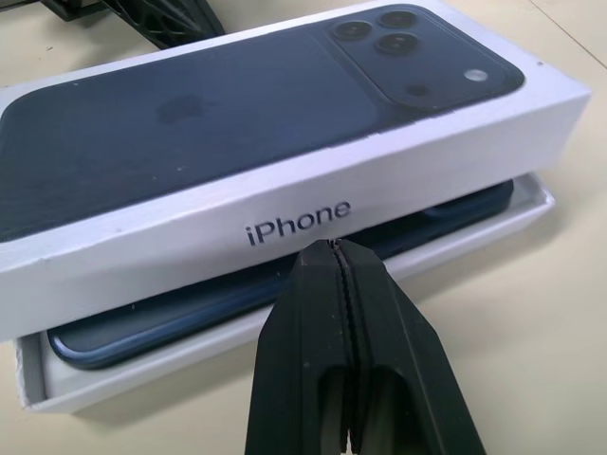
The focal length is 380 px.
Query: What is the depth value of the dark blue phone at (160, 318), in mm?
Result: 106 mm.
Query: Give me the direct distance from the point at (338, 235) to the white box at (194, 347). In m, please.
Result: 0.053 m.
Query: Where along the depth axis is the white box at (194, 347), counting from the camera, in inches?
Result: 4.3 in.
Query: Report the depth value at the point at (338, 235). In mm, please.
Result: 110 mm.
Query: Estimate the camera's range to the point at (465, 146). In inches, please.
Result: 4.1 in.
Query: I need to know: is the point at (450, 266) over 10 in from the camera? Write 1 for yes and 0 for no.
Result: 0
